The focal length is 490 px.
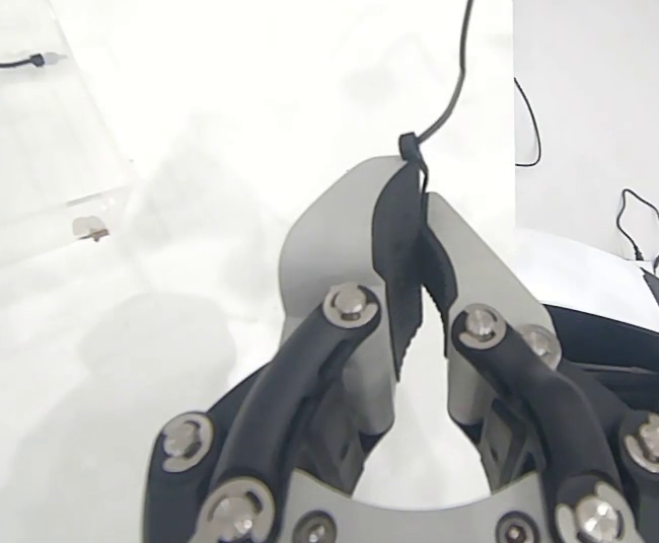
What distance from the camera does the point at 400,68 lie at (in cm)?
31.7

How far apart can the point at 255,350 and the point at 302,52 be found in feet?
0.576

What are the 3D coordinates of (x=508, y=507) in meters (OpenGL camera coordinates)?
(0.023, -0.031, -0.064)

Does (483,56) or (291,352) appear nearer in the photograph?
(291,352)

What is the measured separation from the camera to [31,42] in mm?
224

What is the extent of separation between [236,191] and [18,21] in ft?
0.400

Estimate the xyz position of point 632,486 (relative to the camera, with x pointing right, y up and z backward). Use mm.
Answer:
(42, -30, -65)

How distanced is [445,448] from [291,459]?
0.210m

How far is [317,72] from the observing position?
28.7cm

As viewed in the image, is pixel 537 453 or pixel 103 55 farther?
pixel 103 55

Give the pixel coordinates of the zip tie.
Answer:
(469, 4)

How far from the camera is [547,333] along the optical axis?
0.087 m

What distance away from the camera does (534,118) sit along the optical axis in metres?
1.393

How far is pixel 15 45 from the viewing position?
8.69 inches

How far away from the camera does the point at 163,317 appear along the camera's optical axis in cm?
22.4

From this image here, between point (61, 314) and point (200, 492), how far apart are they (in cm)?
15.8

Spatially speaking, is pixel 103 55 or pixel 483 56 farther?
pixel 483 56

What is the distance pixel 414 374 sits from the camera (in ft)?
0.877
